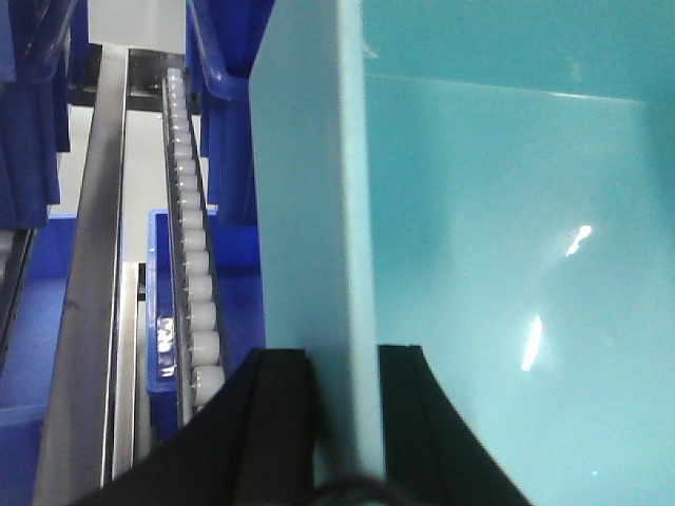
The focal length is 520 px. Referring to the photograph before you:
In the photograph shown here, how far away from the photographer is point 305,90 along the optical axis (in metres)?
0.132

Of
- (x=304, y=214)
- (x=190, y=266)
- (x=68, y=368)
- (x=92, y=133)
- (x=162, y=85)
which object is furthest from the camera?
(x=162, y=85)

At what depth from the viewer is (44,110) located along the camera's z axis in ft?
1.459

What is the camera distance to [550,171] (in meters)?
0.230

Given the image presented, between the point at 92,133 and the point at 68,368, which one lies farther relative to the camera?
the point at 92,133

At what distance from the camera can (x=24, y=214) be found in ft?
1.709

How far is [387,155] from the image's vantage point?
22.0cm

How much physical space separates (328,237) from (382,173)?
111 millimetres

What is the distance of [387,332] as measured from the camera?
20.0cm

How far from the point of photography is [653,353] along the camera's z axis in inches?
8.93

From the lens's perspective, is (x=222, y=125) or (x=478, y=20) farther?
(x=222, y=125)

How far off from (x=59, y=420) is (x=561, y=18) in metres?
0.363

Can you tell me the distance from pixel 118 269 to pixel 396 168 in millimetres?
319

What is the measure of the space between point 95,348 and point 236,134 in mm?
222

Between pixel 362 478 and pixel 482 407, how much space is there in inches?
5.18

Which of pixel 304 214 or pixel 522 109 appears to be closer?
pixel 304 214

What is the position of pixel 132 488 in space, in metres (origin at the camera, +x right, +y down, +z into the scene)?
(-0.025, 0.033, 0.067)

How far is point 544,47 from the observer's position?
0.228 metres

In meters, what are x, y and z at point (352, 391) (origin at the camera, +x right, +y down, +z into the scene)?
(0.005, 0.027, 0.088)

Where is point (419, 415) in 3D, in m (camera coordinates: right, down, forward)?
(0.016, 0.031, 0.086)

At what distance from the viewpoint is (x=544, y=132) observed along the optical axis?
235mm

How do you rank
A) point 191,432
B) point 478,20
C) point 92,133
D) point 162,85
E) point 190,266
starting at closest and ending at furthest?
point 191,432, point 478,20, point 190,266, point 92,133, point 162,85
